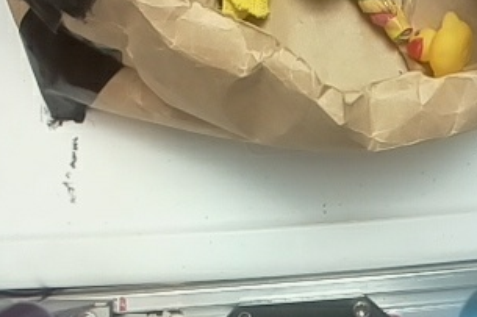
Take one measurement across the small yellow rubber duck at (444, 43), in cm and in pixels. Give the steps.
Real size ≈ 2.8 cm
Edge pixels: (425, 63), (465, 23)
Size in pixels = sqrt((465 - 425)^2 + (63 - 23)^2) = 57 px
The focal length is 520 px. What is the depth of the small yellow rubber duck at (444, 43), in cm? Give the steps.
Depth = focal length * real size / size in pixels = 520 * 2.8 / 57 = 25.5 cm
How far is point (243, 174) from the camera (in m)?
0.288
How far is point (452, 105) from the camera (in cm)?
18.4
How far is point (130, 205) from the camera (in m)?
0.290
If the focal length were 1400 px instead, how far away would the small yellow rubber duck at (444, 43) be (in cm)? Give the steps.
Depth = focal length * real size / size in pixels = 1400 * 2.8 / 57 = 68.8 cm
